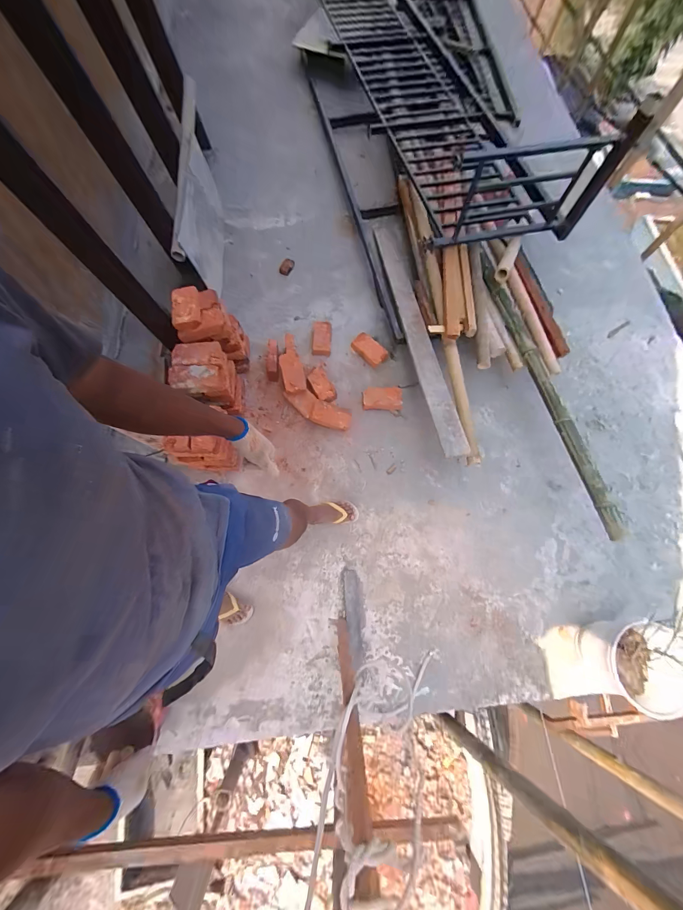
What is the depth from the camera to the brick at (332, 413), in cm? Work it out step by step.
Opposite edges: (311, 410), (351, 421)
Actual size across the view ≈ 21.3 cm
Size in pixels = √((351 − 311)² + (421 − 410)²) = 41 px
Focal length ≈ 320 px
Distance from the camera = focal length × actual size ÷ size in pixels = 320 × 21.3 ÷ 41 = 166.2 cm
